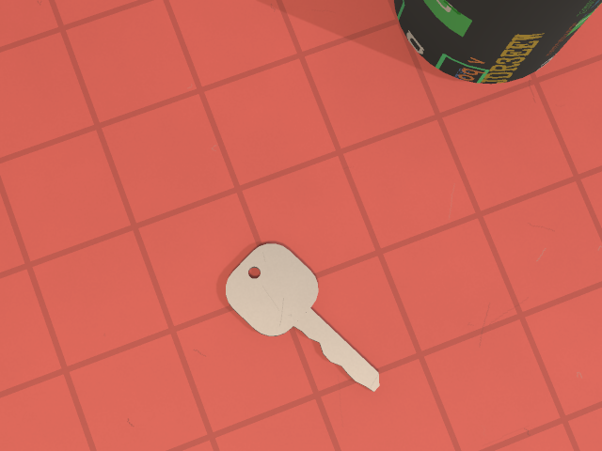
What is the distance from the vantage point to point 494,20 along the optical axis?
1.027 ft

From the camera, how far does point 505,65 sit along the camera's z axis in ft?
1.141

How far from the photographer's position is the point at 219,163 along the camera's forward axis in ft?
1.194

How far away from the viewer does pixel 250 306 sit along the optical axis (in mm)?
353

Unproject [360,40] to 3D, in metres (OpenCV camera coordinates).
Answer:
(0.020, -0.063, 0.374)

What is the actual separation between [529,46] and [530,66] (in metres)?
0.025

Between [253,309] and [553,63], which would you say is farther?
[553,63]

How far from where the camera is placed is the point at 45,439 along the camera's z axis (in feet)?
1.134

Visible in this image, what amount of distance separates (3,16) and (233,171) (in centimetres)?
9.4

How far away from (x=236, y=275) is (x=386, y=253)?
5.0 centimetres

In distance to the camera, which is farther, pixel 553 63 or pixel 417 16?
pixel 553 63

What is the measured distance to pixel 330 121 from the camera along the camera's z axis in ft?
1.209

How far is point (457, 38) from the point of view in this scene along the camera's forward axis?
0.337 metres

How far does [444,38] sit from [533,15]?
0.043m

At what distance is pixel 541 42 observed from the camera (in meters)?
0.329

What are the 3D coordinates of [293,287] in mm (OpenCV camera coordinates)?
(-2, 20, 355)
